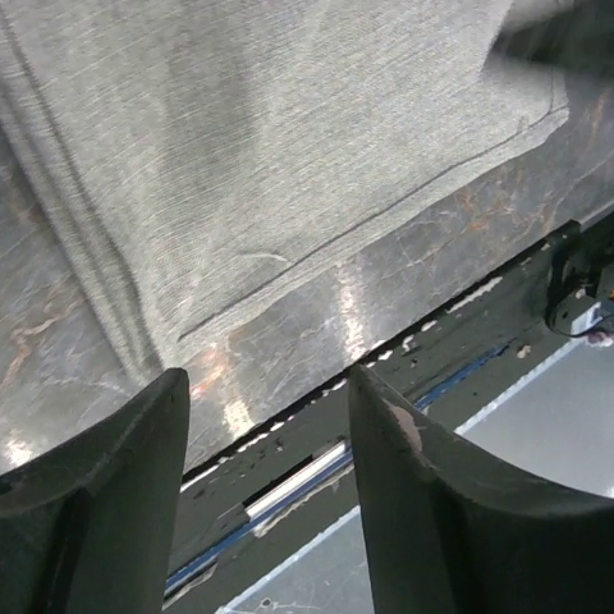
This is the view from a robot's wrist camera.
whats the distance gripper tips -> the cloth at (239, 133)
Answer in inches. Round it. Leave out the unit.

4

